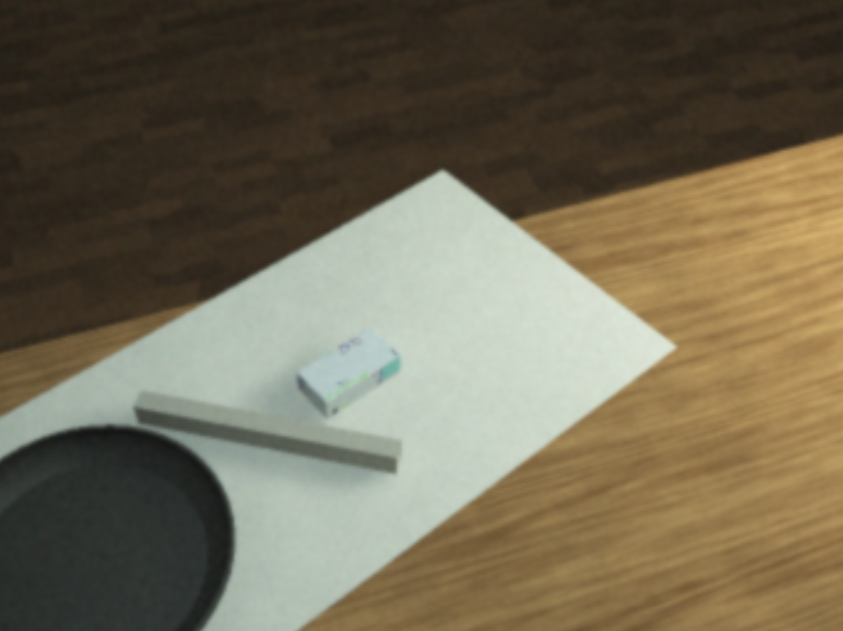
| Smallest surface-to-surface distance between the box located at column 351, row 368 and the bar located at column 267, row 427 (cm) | 2.3 |
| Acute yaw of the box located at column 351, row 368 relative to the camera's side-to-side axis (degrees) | 41 |
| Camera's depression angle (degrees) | 48 |
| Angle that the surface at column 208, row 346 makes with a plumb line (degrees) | 90 |
